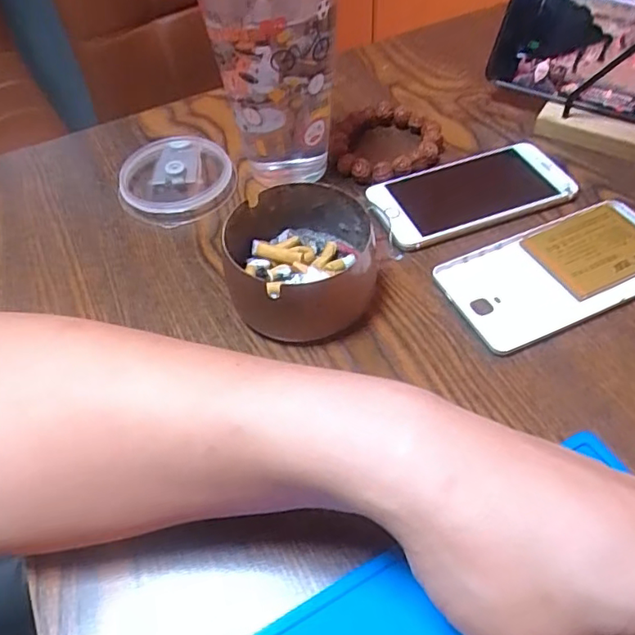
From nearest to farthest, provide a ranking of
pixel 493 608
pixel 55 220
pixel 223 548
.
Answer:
pixel 493 608 → pixel 223 548 → pixel 55 220

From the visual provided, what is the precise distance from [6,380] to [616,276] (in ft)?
1.070

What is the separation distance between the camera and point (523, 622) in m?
0.168

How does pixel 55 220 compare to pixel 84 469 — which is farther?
pixel 55 220

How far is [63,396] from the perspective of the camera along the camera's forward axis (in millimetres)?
212

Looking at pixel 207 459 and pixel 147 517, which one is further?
pixel 147 517

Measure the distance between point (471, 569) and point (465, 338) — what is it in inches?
6.76

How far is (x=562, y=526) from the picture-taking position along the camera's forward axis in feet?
0.550

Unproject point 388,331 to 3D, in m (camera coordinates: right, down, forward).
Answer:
(0.040, 0.008, 0.326)

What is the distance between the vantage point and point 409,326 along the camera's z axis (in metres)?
0.331

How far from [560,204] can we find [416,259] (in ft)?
0.357

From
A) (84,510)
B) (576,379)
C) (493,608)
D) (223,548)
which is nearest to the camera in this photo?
(493,608)

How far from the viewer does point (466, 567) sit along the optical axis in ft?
0.559

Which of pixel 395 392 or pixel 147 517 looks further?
pixel 147 517

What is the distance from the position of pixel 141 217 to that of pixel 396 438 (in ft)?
0.952

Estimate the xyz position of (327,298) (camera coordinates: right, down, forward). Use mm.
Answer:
(5, -10, 296)

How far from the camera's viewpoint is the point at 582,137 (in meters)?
0.428

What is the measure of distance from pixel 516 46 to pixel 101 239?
344 millimetres

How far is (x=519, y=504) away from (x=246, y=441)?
8.9 centimetres

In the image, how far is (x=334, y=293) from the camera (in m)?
0.296

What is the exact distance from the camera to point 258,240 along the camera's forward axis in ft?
1.180

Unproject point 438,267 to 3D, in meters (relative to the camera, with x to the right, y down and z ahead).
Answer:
(0.074, -0.030, 0.352)

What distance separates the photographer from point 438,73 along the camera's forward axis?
20.27 inches
